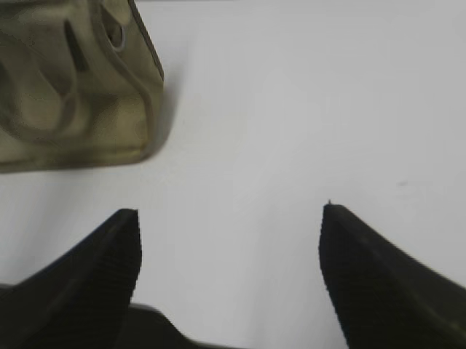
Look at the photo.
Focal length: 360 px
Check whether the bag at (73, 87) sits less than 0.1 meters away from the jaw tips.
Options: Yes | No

No

